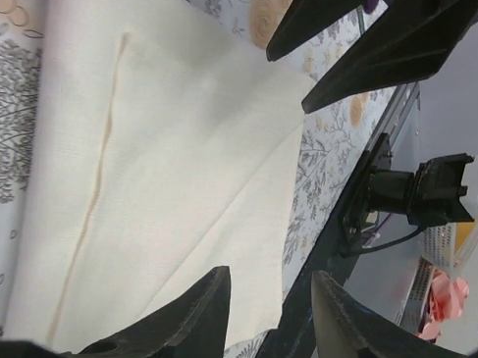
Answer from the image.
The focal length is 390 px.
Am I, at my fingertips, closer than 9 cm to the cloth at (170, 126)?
no
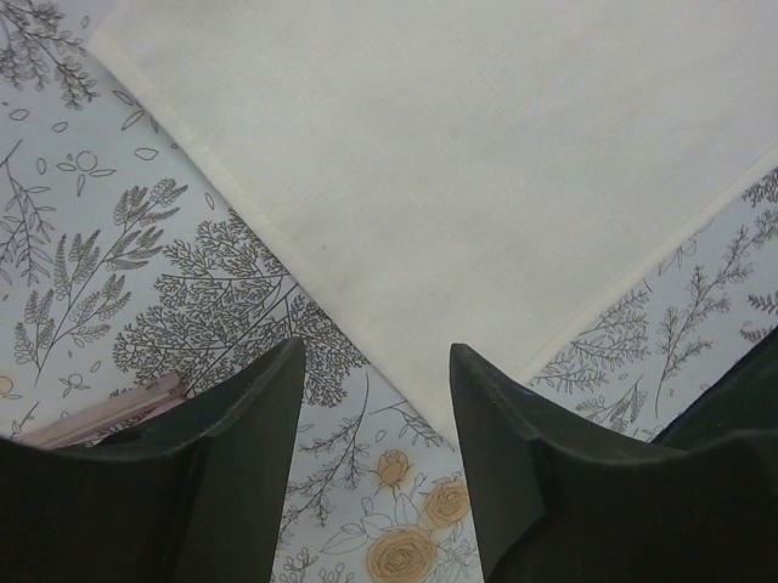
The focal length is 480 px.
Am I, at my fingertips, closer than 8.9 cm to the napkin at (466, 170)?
no
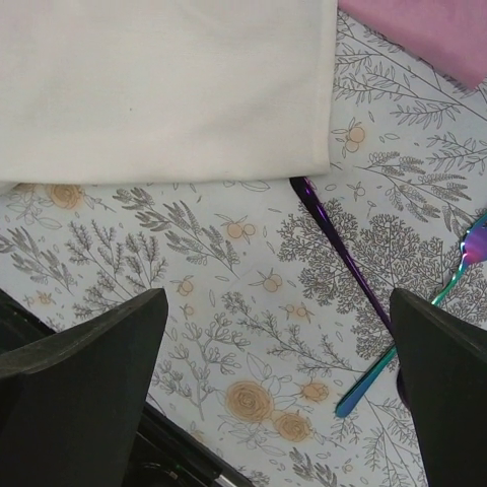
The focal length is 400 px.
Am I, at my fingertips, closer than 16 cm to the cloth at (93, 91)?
no
